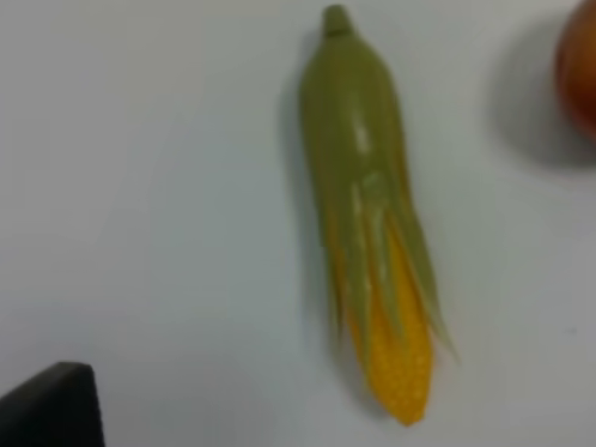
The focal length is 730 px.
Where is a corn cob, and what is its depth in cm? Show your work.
Pixel: (354, 176)
Opposite edges: (323, 23), (411, 423)
Size in the image = √((411 - 323)² + (423 - 23)²) = 410 px
True size ≈ 19.4 cm
Distance from the camera = focal length · true size / size in the image = 730 · 19.4 / 410 = 34.5 cm
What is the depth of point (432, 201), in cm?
36.2
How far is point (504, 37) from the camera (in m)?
0.360
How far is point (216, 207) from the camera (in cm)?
37.0
